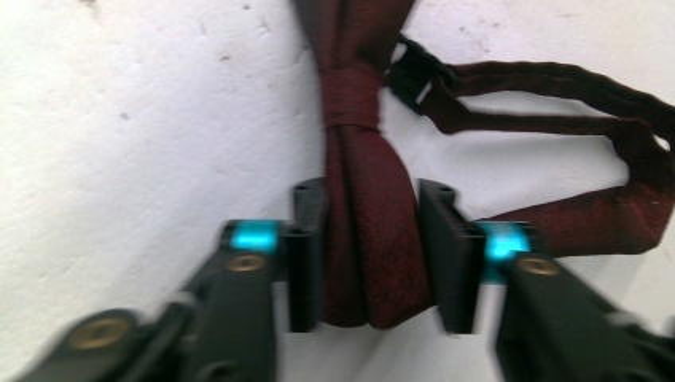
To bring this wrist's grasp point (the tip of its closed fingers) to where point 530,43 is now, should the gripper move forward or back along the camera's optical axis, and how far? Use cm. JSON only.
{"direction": "forward", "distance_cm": 1.8}

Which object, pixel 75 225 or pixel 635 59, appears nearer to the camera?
pixel 75 225

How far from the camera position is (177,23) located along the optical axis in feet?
0.383

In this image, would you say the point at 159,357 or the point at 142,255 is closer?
the point at 159,357

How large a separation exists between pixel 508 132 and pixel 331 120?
0.071 meters

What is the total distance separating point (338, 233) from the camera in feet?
0.286

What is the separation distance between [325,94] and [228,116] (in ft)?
0.122

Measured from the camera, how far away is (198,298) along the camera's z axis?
0.063 meters

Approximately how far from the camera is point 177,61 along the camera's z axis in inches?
4.53

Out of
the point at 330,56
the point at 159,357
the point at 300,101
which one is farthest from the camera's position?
the point at 300,101

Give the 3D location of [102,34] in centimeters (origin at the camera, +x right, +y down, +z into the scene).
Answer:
(-7.8, -5.2, 11.3)

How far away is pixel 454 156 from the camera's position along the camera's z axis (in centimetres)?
12.2

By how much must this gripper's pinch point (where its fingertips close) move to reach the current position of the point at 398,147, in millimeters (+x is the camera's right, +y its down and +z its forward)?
(12, -23, 6)

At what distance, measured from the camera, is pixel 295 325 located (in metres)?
0.078

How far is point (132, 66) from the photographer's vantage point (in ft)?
0.371

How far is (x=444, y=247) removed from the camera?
0.259 feet

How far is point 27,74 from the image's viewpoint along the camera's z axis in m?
0.109

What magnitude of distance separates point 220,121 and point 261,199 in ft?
0.097

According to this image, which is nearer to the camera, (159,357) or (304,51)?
(159,357)

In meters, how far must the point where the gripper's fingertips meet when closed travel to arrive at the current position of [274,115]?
0.045

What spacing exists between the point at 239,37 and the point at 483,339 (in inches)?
5.06

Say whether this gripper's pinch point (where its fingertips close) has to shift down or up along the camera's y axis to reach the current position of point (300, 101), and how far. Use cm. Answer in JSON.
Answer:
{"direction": "up", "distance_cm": 3.8}

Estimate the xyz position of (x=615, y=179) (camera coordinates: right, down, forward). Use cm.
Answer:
(10.1, -0.4, 12.5)

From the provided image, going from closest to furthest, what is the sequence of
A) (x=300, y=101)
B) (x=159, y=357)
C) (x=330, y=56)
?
(x=159, y=357) < (x=330, y=56) < (x=300, y=101)

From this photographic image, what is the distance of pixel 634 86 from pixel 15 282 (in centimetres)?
22.4

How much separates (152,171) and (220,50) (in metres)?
0.046

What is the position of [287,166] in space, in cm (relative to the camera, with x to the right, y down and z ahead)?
(-1.7, -0.8, 11.5)
